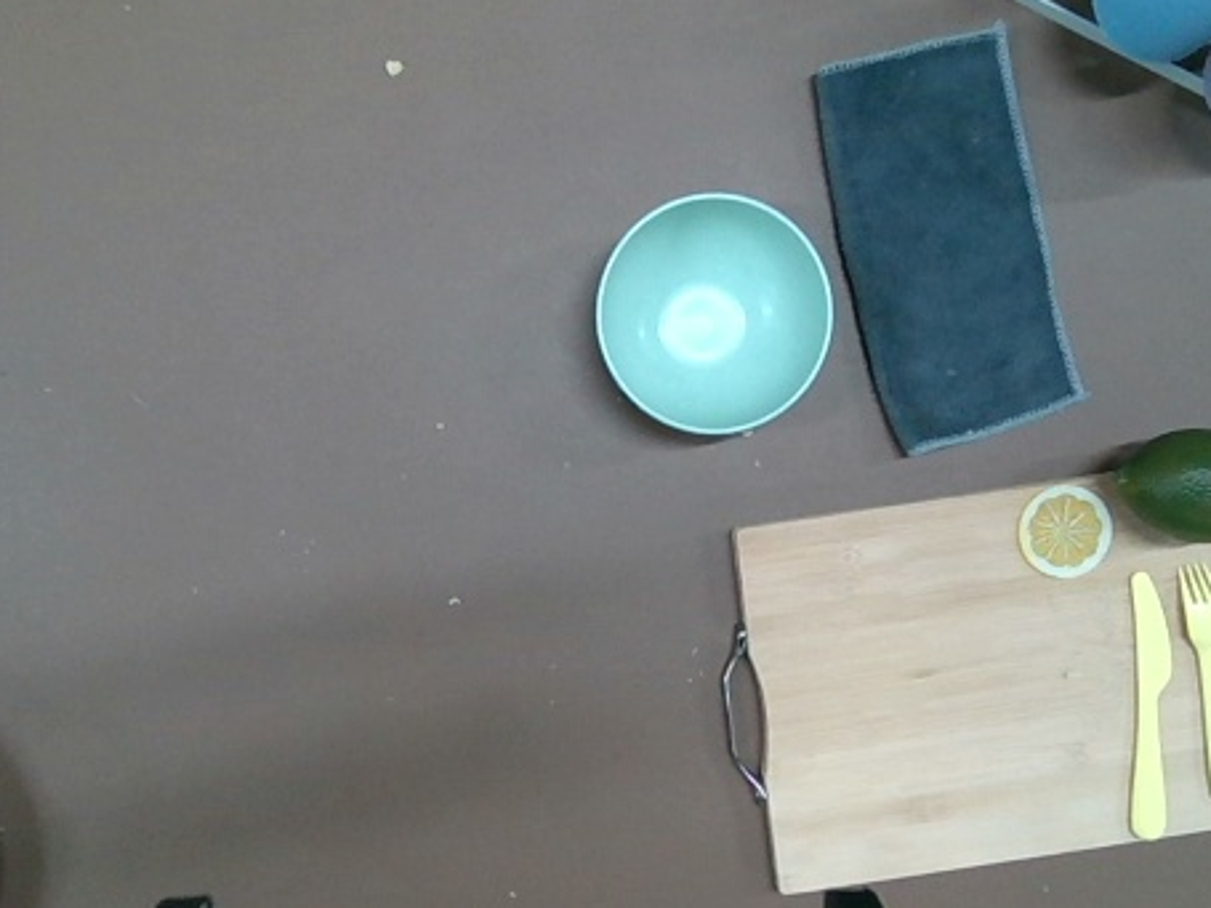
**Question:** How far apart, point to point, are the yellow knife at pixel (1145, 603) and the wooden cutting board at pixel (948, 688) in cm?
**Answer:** around 13.5cm

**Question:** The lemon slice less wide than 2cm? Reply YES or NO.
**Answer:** NO

